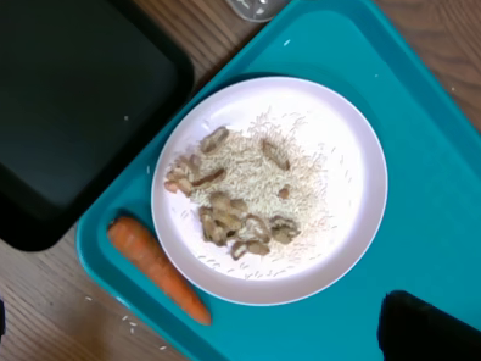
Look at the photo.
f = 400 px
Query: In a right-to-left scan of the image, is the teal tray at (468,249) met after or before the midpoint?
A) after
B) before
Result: B) before
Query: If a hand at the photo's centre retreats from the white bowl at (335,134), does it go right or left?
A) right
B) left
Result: B) left
